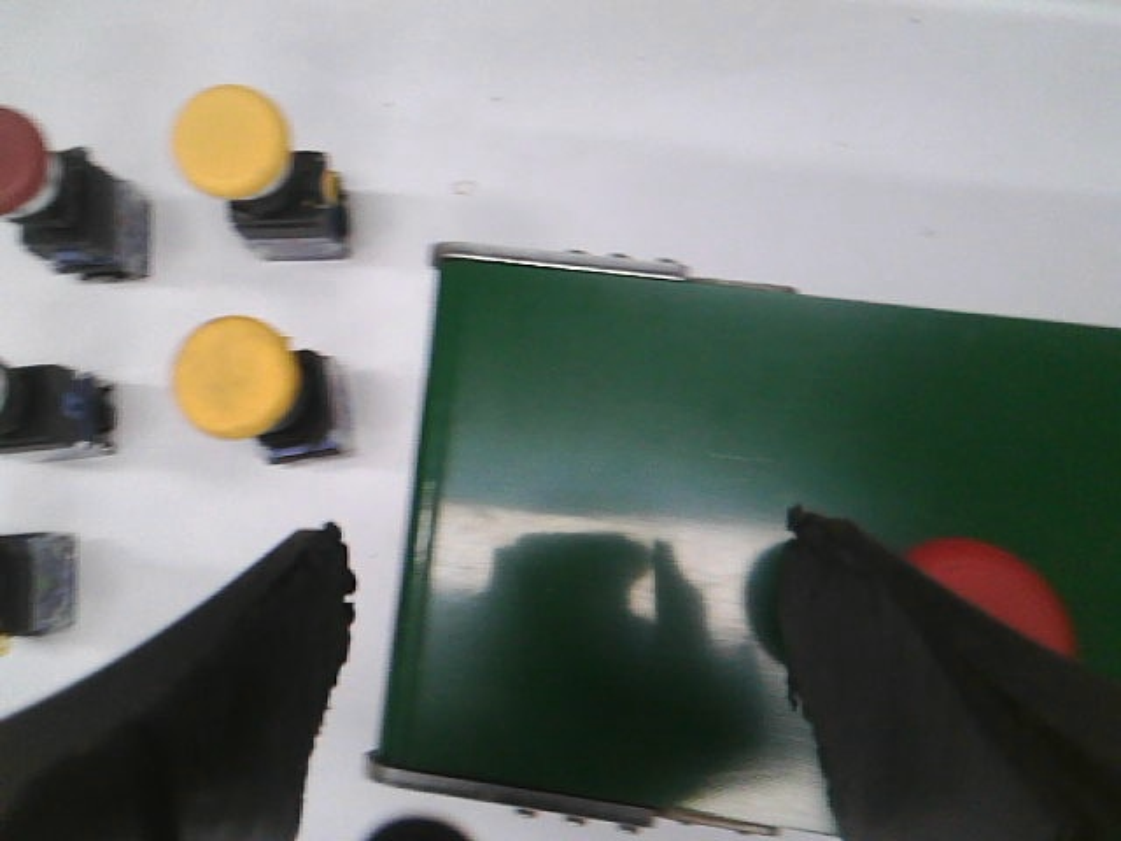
Does the yellow button at [232, 144] fit in 7.6 centimetres of space side to side?
a: No
b: Yes

b

What's the camera depth reading for the round red button cap at [21, 141]?
a: 52.3 centimetres
b: 27.2 centimetres
c: 192.4 centimetres
d: 100.3 centimetres

b

